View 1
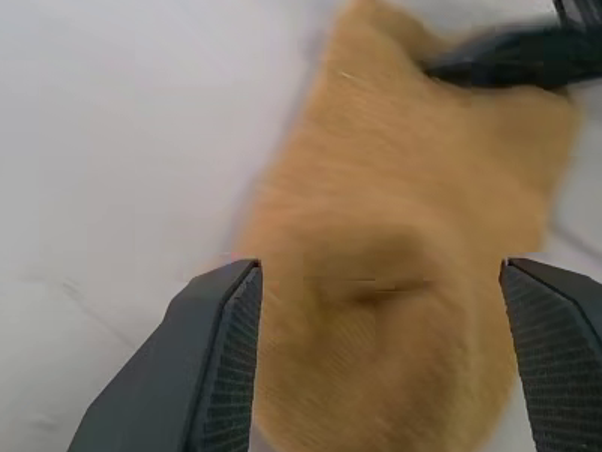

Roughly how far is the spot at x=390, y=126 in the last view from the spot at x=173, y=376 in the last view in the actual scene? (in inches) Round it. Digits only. 5
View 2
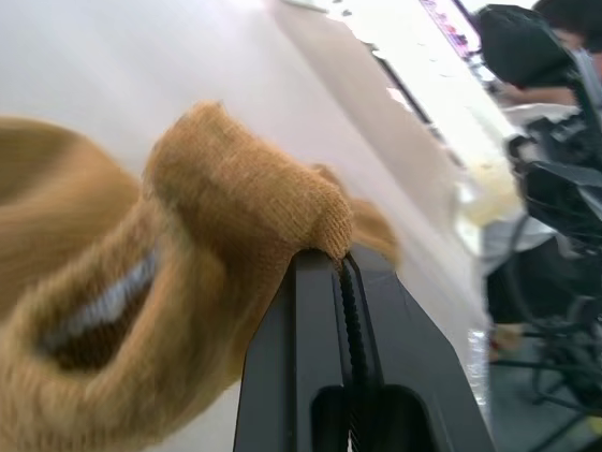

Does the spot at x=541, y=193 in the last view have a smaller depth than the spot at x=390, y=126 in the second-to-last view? No.
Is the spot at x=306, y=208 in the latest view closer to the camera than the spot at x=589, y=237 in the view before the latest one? Yes.
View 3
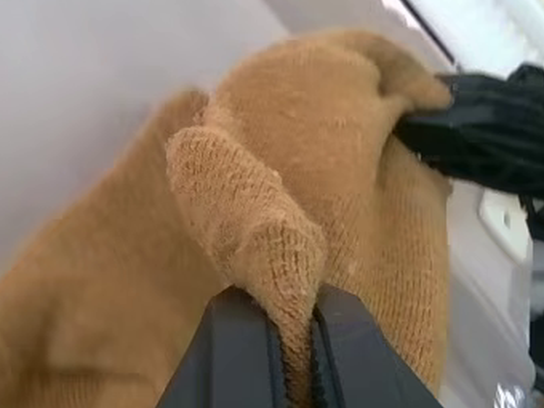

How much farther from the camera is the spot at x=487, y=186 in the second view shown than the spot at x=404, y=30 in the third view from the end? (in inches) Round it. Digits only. 8
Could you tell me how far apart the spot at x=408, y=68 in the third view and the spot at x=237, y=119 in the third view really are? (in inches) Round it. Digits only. 3
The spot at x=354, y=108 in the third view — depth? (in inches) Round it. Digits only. 6
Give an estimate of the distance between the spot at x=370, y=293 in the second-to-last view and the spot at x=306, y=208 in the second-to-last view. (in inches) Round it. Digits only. 1
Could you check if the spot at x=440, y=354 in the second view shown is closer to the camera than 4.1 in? Yes.
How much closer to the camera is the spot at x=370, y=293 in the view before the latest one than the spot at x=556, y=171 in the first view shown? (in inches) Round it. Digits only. 5
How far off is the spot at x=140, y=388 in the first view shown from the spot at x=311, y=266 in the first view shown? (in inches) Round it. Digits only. 3
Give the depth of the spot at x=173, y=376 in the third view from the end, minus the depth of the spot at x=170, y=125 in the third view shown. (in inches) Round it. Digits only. -4
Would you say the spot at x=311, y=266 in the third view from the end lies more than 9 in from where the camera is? No.
